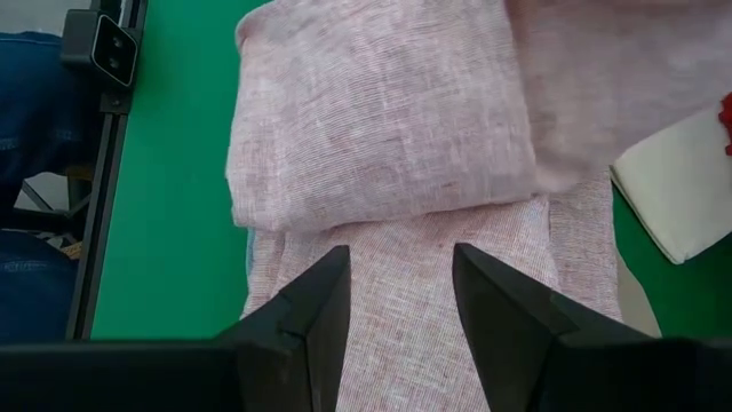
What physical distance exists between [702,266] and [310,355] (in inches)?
16.17

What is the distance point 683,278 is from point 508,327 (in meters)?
0.359

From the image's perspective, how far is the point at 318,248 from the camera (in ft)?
0.677

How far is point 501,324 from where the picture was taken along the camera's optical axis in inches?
3.05

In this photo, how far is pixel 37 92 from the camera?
441mm

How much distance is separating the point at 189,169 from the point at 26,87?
294 mm

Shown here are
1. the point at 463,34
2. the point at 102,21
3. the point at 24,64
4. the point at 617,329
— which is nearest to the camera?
the point at 617,329

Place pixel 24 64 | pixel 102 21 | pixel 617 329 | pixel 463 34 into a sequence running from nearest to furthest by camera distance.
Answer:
pixel 617 329
pixel 463 34
pixel 102 21
pixel 24 64

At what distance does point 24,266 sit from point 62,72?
9.65 inches

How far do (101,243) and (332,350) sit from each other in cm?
31.2

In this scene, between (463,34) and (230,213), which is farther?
(230,213)

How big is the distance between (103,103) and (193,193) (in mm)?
112

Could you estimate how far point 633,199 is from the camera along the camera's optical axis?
331 millimetres

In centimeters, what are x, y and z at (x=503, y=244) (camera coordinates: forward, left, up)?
(18.5, -6.9, -1.8)

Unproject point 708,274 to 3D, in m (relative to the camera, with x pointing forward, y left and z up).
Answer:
(0.328, -0.305, -0.059)

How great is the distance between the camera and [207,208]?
12.42 inches

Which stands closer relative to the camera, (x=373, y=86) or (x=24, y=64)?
(x=373, y=86)

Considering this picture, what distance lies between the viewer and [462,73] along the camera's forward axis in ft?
0.543

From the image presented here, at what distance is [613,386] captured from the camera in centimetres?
4.7

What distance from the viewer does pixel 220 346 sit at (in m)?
0.036

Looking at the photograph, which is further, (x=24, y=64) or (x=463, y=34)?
(x=24, y=64)

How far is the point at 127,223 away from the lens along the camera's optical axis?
0.309m

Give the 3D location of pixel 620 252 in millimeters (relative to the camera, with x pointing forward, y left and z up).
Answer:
(327, -226, -39)
